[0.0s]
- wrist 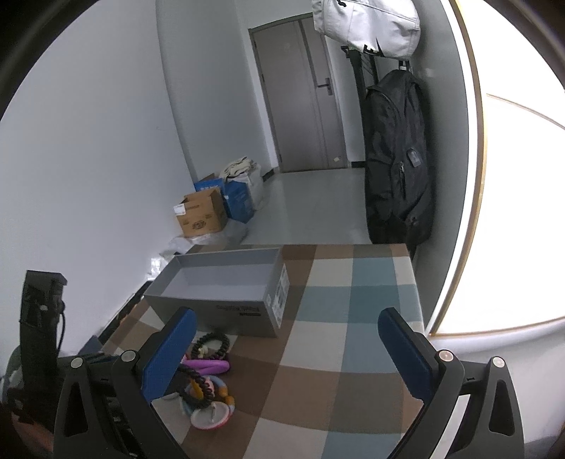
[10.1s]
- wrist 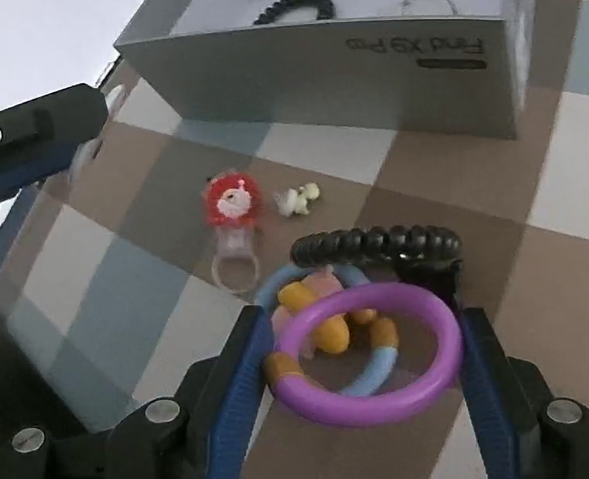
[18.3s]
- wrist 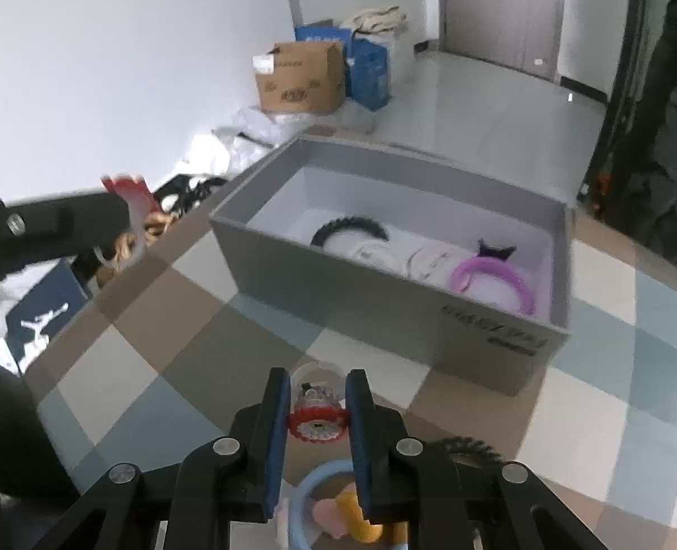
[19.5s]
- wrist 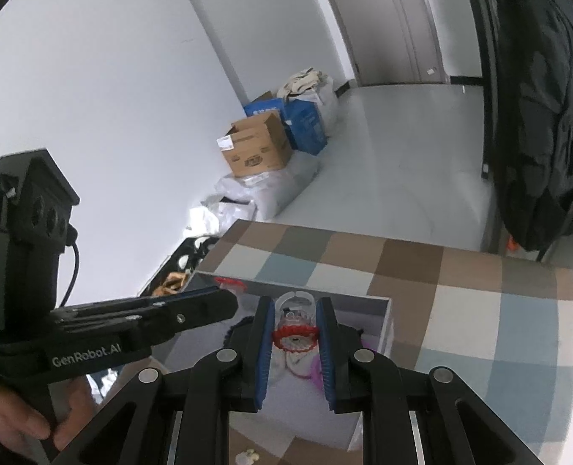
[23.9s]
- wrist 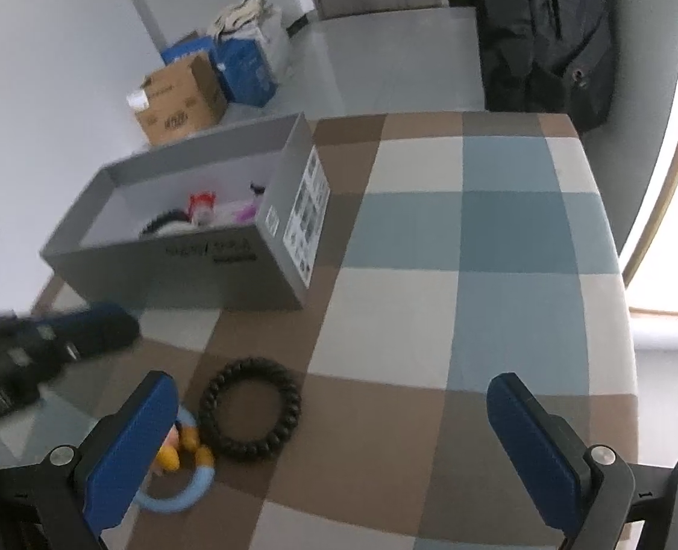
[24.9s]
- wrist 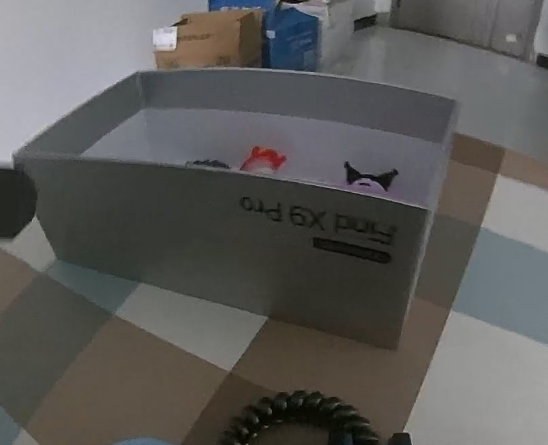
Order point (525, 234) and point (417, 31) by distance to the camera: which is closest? It's point (525, 234).
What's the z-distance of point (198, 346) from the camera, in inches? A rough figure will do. It's roughly 6 in from the lens.
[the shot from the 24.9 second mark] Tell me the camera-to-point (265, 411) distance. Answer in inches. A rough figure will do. That's 5 in.
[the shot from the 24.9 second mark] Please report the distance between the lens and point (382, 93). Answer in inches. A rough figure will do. Somewhere near 7 in.
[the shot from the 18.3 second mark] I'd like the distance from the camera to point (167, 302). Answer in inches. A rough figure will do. Roughly 9 in from the viewpoint.
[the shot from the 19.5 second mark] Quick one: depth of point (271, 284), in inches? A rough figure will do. I'd estimate 8 in.
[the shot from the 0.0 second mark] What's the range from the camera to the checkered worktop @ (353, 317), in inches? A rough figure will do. Its depth is about 9 in.
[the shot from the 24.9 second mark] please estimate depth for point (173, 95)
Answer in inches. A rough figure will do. About 9 in.
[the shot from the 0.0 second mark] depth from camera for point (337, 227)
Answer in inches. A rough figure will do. Depth: 51 in.
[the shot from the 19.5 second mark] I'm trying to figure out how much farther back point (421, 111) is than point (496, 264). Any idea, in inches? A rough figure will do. I'd say 48 in.
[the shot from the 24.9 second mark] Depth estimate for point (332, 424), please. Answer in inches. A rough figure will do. Roughly 5 in from the viewpoint.
